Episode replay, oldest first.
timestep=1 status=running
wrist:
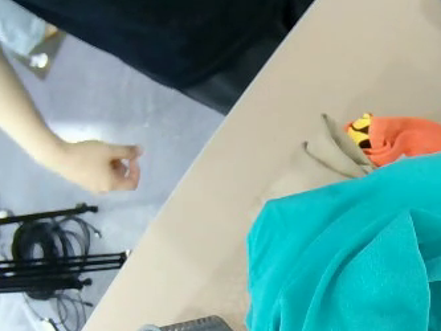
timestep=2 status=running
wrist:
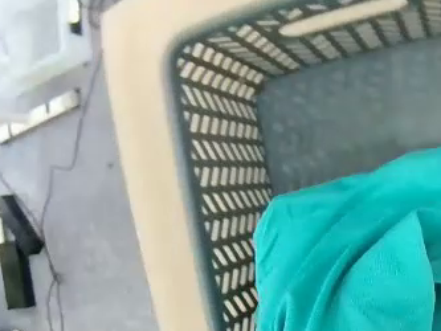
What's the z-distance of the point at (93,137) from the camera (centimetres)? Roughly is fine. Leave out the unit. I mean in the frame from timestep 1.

188

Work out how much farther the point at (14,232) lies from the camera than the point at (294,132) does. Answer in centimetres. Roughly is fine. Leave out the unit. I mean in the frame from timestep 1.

154

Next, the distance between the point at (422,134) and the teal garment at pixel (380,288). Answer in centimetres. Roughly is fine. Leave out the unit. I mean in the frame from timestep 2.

25

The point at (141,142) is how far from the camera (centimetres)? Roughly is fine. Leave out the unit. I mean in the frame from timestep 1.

174

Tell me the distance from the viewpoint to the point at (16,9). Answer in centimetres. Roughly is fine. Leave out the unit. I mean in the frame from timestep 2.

175

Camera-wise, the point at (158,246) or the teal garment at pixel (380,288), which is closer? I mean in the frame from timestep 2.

teal garment at pixel (380,288)

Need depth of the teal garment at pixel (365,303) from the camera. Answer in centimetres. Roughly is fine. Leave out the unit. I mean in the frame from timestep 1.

12

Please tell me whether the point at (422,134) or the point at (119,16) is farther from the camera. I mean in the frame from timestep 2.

point at (119,16)

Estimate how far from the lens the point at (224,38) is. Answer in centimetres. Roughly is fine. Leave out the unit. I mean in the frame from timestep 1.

63

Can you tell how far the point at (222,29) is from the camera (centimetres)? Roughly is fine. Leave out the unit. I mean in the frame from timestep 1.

62

